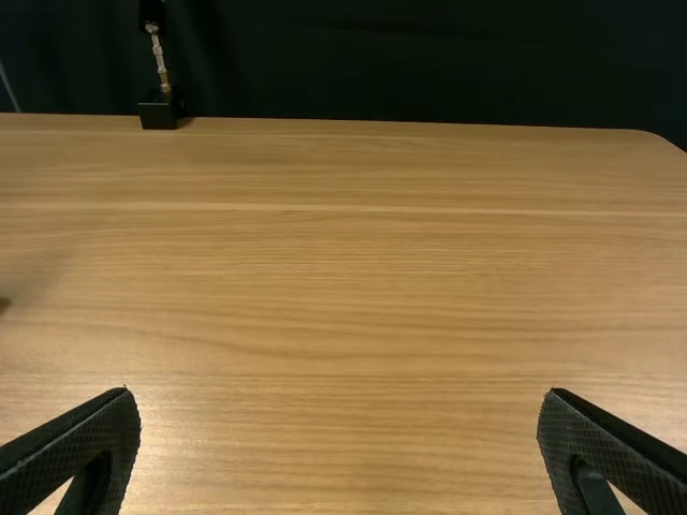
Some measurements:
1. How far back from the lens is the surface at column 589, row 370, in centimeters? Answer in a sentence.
The depth of the surface at column 589, row 370 is 27.0 cm.
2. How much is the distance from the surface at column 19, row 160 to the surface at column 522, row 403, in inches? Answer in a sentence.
The distance separating the surface at column 19, row 160 and the surface at column 522, row 403 is roughly 22.2 in.
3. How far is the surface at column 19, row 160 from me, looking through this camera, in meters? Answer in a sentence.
From where the picture was taken, the surface at column 19, row 160 is about 0.474 m away.
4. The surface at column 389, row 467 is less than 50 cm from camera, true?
yes
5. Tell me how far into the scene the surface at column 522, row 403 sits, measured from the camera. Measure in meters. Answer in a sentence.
The camera sees the surface at column 522, row 403 at a depth of 0.250 m.
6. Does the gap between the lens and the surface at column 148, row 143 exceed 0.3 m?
yes
